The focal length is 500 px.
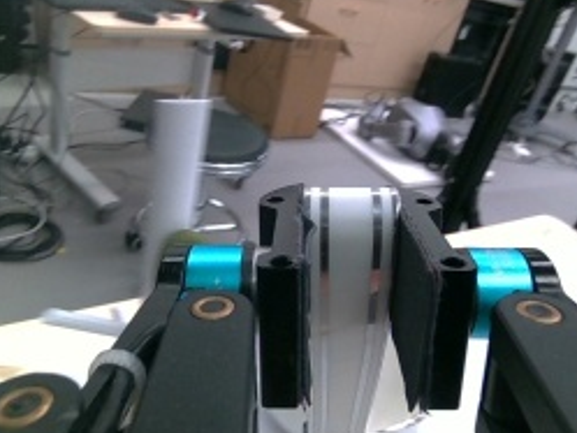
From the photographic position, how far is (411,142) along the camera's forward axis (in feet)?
8.260

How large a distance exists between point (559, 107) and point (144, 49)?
407.3 cm

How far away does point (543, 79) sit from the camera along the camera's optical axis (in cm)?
372.6

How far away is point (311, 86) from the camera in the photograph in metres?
2.420

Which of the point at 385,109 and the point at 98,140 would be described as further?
the point at 385,109

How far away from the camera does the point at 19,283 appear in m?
1.323

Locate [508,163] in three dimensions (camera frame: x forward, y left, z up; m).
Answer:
(3.044, -1.350, 0.327)

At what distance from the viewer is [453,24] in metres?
3.510

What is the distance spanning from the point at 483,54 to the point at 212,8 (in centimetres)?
294.5

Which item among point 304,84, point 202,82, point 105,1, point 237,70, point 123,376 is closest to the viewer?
point 123,376

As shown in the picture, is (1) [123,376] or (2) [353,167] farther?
(2) [353,167]

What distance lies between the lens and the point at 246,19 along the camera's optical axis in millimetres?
1586

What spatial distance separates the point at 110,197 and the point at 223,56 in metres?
1.325

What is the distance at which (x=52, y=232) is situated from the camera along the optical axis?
1498mm

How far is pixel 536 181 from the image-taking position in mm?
2898

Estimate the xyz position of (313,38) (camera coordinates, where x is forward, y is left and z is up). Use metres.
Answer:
(2.265, -0.117, 0.814)

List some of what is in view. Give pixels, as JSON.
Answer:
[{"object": "white strip", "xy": [351, 241]}]

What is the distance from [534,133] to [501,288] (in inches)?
159.19
